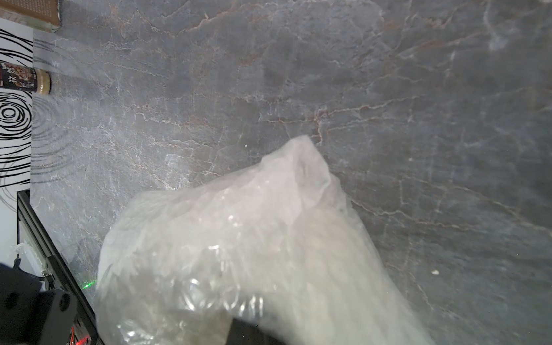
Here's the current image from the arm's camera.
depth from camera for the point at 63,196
0.356 m.
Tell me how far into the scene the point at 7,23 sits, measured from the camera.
0.364 m.
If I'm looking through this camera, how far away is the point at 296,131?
0.153 m.
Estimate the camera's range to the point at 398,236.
0.132 m.
